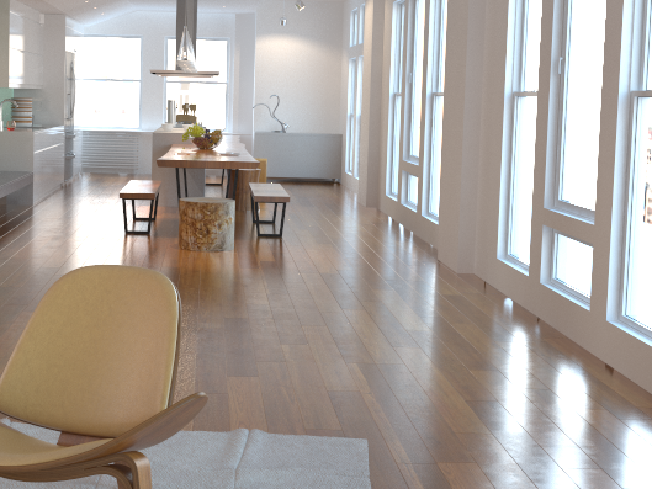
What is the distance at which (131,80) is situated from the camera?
16.8 meters

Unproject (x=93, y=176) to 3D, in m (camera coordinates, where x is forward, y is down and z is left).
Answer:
(16.04, -1.00, 3.47)

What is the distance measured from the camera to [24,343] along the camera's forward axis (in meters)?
3.21

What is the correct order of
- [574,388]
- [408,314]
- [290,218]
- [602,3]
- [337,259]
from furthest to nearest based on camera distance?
[290,218] > [337,259] > [408,314] > [602,3] > [574,388]

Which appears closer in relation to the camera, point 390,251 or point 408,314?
point 408,314

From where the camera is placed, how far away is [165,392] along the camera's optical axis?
3.05m

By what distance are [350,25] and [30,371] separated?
1290 centimetres

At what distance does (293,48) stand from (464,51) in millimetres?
8576

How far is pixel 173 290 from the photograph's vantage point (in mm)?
3226

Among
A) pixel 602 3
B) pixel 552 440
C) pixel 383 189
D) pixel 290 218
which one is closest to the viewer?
pixel 552 440

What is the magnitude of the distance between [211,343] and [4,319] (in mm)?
1234

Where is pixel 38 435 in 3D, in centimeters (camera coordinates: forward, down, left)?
(399, 70, 105)

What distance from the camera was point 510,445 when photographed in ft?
13.7

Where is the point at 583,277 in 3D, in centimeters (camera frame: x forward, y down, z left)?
(612, 18, -140)

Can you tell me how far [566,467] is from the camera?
396 centimetres

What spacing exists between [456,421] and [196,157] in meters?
5.77

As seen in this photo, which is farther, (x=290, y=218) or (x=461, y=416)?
(x=290, y=218)

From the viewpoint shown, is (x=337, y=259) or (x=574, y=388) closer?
(x=574, y=388)

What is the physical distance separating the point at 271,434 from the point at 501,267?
144 inches

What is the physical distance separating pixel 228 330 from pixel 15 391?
9.13 feet

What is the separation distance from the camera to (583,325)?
19.3 ft

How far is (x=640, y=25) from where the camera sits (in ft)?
17.6

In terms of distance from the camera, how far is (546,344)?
5.93 m
